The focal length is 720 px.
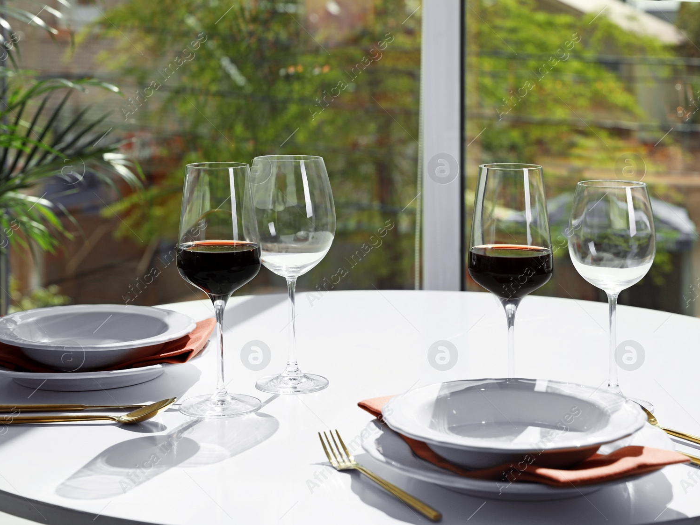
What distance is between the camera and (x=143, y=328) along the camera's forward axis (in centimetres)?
99

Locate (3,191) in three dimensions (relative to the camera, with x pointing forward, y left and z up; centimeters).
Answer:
(218, 105, 21)

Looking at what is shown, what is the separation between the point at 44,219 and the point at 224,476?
3493mm

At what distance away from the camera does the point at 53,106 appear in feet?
12.7

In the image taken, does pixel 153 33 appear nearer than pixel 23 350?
No

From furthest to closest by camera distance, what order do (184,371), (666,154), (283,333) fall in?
1. (666,154)
2. (283,333)
3. (184,371)

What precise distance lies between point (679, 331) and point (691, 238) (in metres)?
2.16

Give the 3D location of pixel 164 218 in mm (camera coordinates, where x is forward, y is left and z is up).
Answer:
(4136, 1065, 256)

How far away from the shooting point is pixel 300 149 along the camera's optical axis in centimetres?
408

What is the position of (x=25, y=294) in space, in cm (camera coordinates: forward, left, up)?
(386, 174, -17)

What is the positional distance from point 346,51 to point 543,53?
1084 millimetres

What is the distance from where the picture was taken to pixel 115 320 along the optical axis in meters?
1.01

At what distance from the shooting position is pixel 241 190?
0.79 m

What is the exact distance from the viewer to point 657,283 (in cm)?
318

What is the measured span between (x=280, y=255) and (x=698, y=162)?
2.62 metres

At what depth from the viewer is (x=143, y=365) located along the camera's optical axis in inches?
33.7

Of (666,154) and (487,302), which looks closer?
(487,302)

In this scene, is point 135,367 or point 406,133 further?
point 406,133

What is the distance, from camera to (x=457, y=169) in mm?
2418

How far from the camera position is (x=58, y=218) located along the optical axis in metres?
3.92

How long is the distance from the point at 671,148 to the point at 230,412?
276 cm

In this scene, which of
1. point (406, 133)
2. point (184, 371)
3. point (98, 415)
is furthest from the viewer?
point (406, 133)

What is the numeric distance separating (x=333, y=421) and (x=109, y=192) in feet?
11.7
